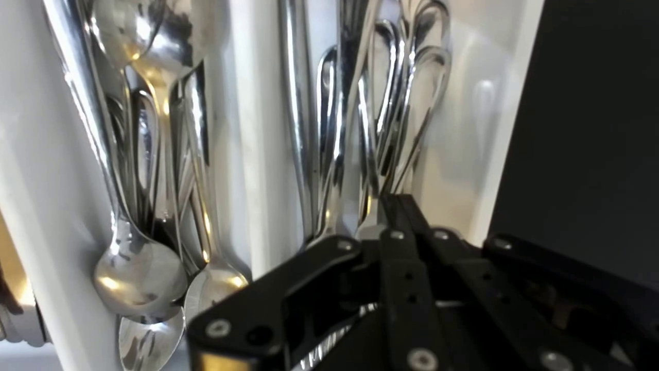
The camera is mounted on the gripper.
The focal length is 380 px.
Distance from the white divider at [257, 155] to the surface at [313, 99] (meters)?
I'd say 0.044 m.

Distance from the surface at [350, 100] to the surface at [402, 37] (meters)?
I'd say 0.035 m.

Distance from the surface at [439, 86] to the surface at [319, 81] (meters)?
I'd say 0.055 m.

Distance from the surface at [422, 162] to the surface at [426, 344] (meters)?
I'd say 0.127 m.

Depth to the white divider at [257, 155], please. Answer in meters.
It's 0.147 m away.

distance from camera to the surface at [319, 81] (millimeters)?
Looks like 171 mm.

